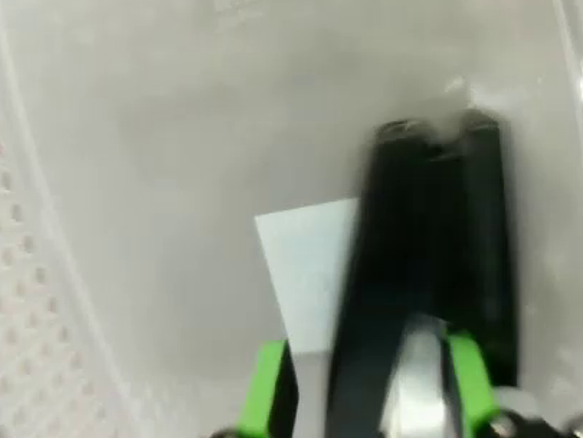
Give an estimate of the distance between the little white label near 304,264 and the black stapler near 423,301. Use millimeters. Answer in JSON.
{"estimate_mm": 46}
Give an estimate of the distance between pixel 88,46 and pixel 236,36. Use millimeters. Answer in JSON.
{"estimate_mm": 52}
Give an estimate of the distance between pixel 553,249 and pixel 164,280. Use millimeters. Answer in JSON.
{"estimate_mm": 130}
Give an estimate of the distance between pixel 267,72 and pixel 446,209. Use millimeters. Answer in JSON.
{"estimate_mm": 66}
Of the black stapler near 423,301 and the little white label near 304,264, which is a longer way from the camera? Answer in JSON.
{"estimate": "little white label"}
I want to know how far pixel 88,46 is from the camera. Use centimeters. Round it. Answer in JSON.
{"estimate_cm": 16}
